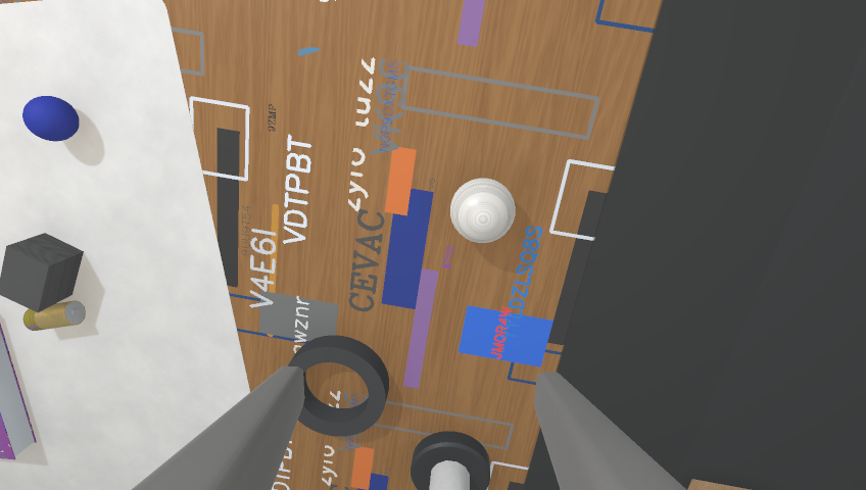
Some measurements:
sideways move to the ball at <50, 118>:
Left: 33 cm.
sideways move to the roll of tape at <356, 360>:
Left: 7 cm.
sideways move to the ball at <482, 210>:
Right: 5 cm.
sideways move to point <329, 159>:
Left: 9 cm.
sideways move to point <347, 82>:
Left: 7 cm.
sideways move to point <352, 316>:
Left: 8 cm.
